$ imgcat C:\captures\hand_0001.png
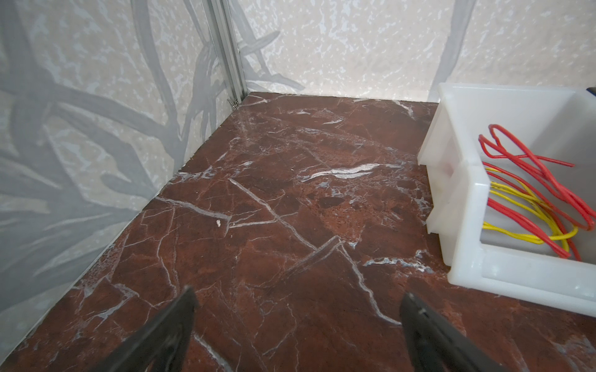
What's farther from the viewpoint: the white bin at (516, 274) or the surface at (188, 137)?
The surface at (188, 137)
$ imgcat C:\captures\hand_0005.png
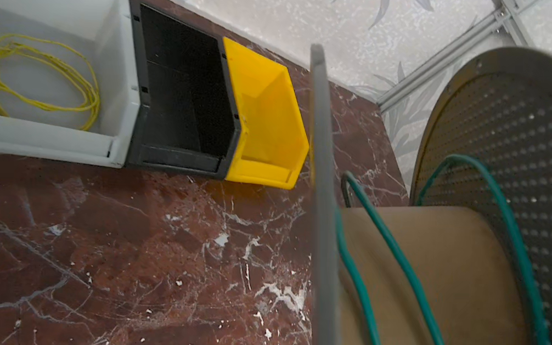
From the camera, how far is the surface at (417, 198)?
About 20.6 centimeters
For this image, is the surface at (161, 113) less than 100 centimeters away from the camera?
Yes
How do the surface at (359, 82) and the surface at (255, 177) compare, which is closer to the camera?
The surface at (255, 177)
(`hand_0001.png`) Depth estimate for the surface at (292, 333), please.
About 15.3 centimeters
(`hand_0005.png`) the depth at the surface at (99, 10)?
About 45.1 centimeters
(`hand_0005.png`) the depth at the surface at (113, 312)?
About 36.7 centimeters
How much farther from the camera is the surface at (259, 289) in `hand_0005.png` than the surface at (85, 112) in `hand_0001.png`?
24.7 centimeters
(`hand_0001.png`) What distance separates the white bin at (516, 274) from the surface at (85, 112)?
About 40.9 centimeters
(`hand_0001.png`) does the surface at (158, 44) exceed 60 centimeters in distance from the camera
No
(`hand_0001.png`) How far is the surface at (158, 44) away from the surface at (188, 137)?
About 13.2 centimeters
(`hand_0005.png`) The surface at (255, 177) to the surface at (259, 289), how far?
About 13.9 centimeters
